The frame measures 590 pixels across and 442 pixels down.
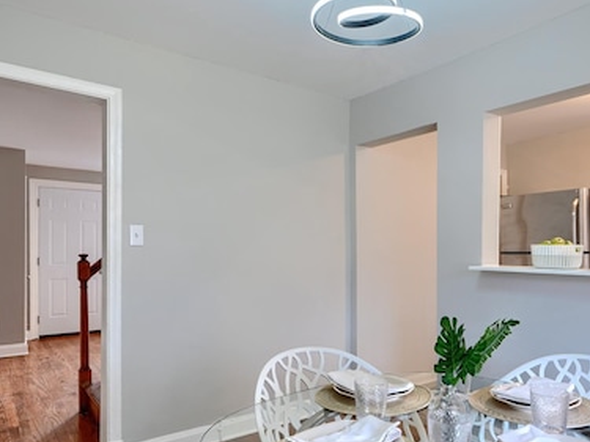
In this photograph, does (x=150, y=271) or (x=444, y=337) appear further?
(x=150, y=271)

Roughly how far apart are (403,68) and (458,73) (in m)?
0.36

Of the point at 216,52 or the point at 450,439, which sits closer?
the point at 450,439

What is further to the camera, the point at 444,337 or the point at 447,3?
the point at 447,3

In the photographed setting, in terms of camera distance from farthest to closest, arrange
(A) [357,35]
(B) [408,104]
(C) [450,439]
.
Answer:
1. (B) [408,104]
2. (A) [357,35]
3. (C) [450,439]

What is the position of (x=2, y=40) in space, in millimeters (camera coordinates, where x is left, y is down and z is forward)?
(1331, -828, 2467)

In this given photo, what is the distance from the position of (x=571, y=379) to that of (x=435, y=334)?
7.22 feet

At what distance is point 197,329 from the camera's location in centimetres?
287

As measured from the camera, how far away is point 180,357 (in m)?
2.80

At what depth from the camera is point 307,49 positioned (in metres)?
2.72

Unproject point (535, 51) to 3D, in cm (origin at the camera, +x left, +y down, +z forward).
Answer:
(-121, -85, 224)

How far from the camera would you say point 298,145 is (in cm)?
331

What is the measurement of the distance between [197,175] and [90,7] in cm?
96

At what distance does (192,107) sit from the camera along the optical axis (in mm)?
2944

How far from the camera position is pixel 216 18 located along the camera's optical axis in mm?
2444

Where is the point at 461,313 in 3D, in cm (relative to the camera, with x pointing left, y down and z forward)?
(-97, 54, 255)

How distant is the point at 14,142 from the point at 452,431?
5674mm

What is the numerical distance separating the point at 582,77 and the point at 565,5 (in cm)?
34

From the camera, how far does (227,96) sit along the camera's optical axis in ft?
10.1

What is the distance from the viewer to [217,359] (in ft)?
9.57

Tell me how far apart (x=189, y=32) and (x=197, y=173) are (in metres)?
0.77

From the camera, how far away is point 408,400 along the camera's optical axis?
4.61 feet

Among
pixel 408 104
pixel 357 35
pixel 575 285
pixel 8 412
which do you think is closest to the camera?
pixel 575 285
